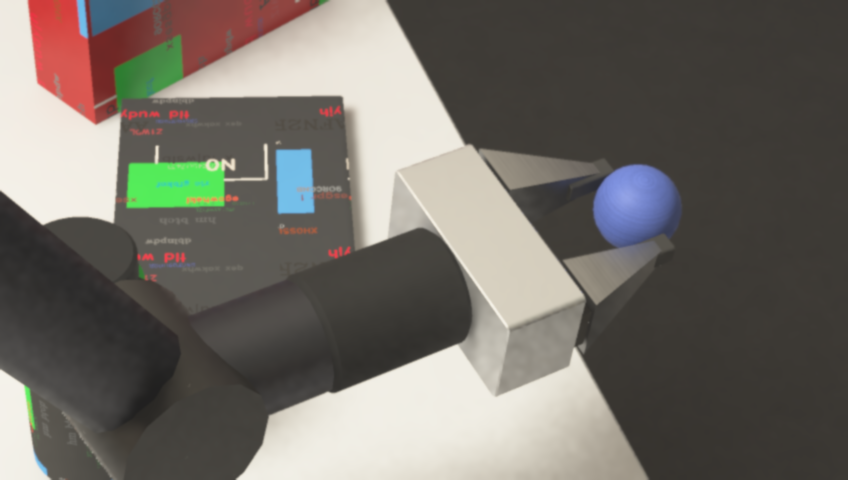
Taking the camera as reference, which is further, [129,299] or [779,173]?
[779,173]

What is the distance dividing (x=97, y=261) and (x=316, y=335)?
0.149 m

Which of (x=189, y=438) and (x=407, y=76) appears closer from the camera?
(x=189, y=438)

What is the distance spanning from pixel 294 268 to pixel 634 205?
272mm

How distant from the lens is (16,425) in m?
0.978

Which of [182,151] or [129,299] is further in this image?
[182,151]

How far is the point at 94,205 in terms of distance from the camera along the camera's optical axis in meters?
1.110

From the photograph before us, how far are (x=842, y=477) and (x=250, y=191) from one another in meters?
1.205

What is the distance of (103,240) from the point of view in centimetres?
88.4

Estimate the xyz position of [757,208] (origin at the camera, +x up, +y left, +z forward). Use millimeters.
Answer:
(41, -436, 2469)

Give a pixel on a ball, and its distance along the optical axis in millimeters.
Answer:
[636, 205], 841 millimeters

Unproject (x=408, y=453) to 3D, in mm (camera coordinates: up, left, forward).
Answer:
(-110, 8, 974)

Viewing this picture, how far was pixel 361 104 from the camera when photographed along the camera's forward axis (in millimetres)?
1194

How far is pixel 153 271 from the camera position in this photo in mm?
1048

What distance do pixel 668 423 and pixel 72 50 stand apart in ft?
3.902

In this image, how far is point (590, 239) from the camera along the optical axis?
2.410 metres

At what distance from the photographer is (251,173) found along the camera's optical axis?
111.6 cm

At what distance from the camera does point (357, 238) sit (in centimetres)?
109.8
